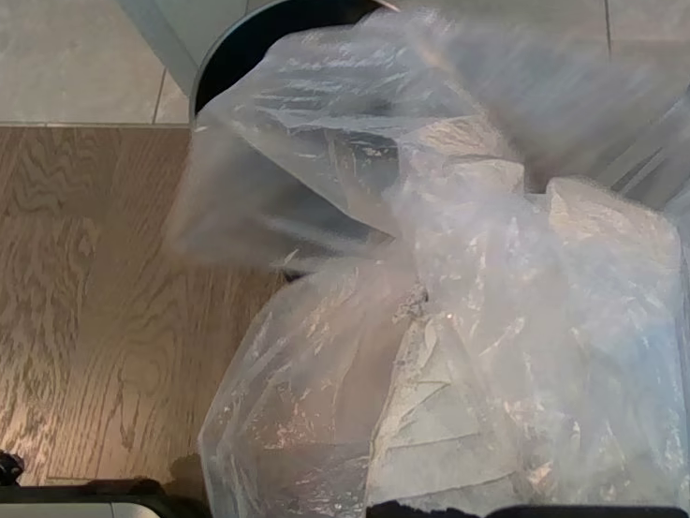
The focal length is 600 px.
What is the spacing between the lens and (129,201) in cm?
81.1

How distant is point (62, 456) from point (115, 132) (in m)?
0.405

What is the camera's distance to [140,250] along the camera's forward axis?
785 millimetres

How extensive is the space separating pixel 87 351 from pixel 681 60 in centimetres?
83.5

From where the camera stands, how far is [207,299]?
0.750 metres

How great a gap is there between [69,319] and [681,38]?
2.835 ft

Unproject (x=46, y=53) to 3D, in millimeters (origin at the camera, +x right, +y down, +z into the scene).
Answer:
(-410, -286, 912)

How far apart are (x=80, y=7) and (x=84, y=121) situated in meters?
0.194

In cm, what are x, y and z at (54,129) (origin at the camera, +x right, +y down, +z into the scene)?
(-37.7, -17.1, 86.5)

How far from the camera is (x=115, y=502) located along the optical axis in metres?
0.454

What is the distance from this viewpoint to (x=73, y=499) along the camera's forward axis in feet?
1.510

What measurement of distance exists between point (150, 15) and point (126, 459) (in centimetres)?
47.2

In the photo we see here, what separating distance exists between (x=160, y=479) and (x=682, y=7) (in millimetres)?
897

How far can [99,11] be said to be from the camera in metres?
0.923

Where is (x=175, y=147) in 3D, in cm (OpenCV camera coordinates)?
(-21.5, -14.4, 82.5)

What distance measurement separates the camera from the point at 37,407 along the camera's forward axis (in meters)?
0.742

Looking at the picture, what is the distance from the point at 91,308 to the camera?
2.532 ft

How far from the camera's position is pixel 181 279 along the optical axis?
0.764 metres
